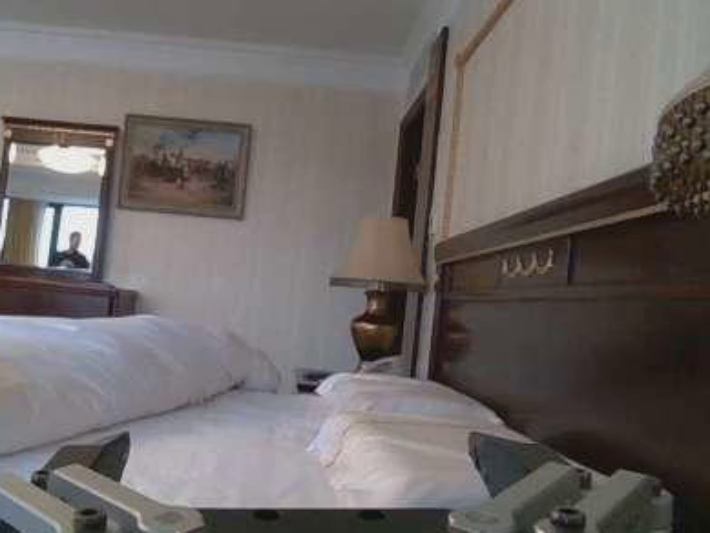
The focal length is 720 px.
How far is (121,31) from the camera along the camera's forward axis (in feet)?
14.16

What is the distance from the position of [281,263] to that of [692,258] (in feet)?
11.23

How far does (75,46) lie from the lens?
4344 mm

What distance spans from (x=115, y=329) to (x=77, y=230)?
9.268ft

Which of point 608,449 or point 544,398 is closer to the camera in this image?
point 608,449

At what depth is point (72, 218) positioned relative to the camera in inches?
168.10

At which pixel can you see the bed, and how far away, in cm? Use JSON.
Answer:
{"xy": [167, 459], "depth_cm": 134.1}

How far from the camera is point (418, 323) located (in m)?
3.29

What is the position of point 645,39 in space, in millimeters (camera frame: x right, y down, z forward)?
(543, -430, 1430)

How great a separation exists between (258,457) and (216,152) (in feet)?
10.55

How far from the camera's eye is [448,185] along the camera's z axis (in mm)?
2993

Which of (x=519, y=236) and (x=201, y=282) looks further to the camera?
(x=201, y=282)

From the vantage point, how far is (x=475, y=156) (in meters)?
2.62

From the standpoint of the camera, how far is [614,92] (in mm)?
1538

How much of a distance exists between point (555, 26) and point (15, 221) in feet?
11.47

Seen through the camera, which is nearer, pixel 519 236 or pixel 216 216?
pixel 519 236

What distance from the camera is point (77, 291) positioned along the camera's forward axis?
3.82 m

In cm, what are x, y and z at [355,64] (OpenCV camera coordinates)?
(-1.1, -126.2, 452.2)
